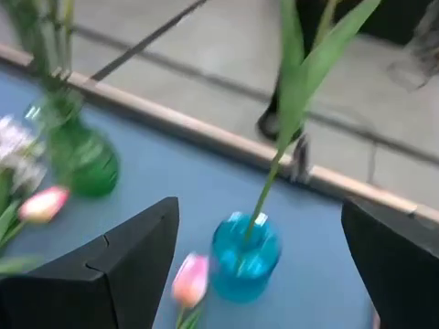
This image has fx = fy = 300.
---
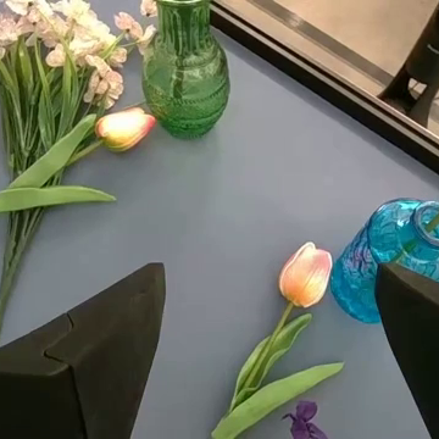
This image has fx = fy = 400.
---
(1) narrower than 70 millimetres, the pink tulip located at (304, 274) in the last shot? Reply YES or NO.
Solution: YES
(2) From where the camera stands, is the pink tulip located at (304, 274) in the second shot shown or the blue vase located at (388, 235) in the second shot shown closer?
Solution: The blue vase
